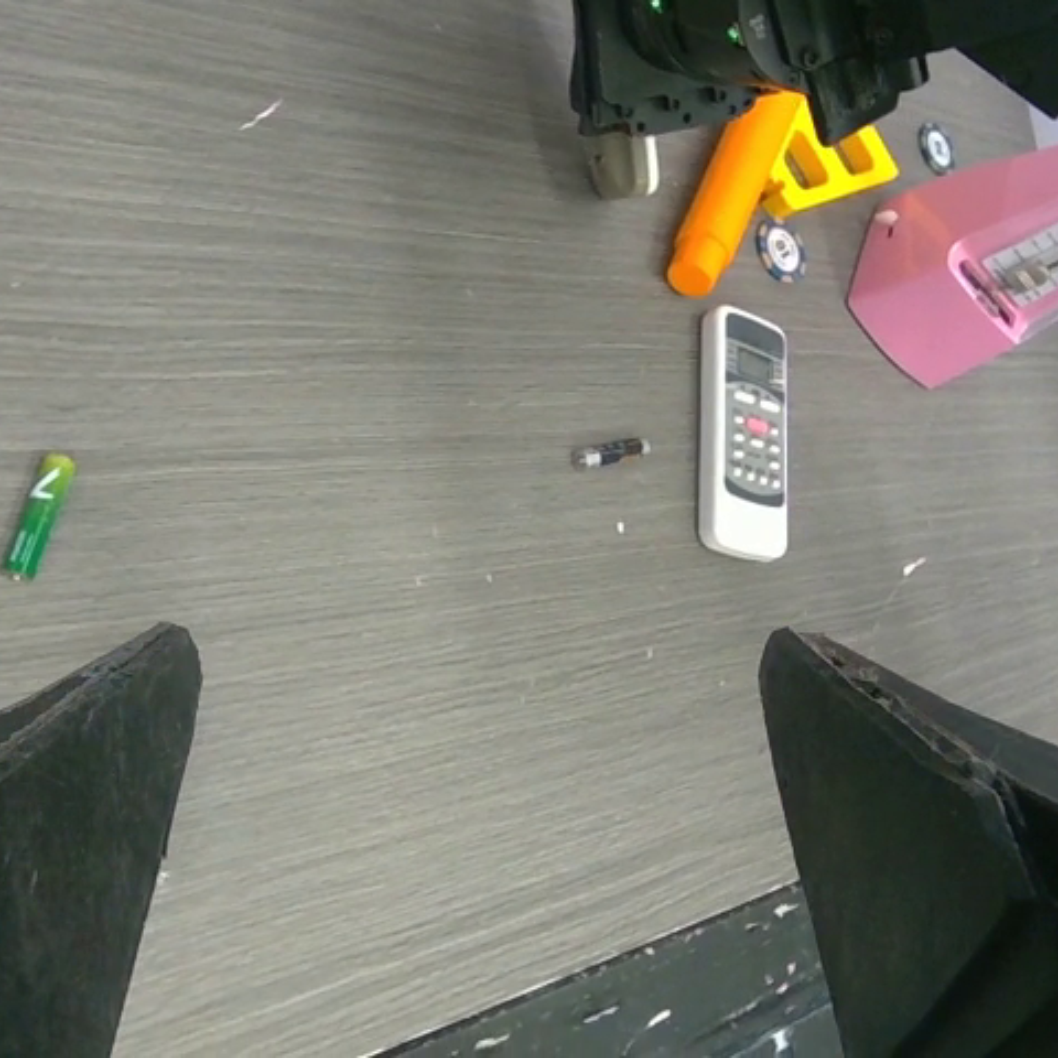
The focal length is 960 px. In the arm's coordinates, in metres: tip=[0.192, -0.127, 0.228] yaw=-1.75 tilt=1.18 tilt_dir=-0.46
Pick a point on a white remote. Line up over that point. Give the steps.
White remote: pixel (743, 342)
Spot straight below the gripper: (152, 703)
Offset right in the image ≈ 0.285 m
Offset up in the image ≈ 0.196 m
Image right, in the arm's axes = (cos(yaw), sin(yaw)) = (cos(-1.75), sin(-1.75)) = (-0.178, -0.984)
Image up, in the arm's axes = (-sin(yaw), cos(yaw)) = (0.984, -0.178)
Move = offset right · image right + offset up · image up = 0.285 · (-0.178, -0.984) + 0.196 · (0.984, -0.178) = (0.142, -0.315) m
Goal = tip + move = (0.192, -0.127) + (0.142, -0.315) = (0.334, -0.442) m
Distance to move = √(0.142² + (-0.315)²) = 0.346 m
Lined up to begin with (within 0.02 m)? 0.346 ≥ 0.02, so no
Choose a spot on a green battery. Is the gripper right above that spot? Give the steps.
Green battery: pixel (56, 468)
Spot straight below the gripper: (152, 703)
Offset right in the image ≈ -0.040 m
Offset up in the image ≈ 0.076 m
Image right, in the arm's axes = (cos(yaw), sin(yaw)) = (cos(-1.75), sin(-1.75)) = (-0.178, -0.984)
Image up, in the arm's axes = (-sin(yaw), cos(yaw)) = (0.984, -0.178)
Move = offset right · image right + offset up · image up = -0.040 · (-0.178, -0.984) + 0.076 · (0.984, -0.178) = (0.082, 0.026) m
Goal = tip + move = (0.192, -0.127) + (0.082, 0.026) = (0.274, -0.101) m
Distance to move = √(0.082² + 0.026²) = 0.086 m
Lined up (within 0.02 m)? 0.086 ≥ 0.02, so no
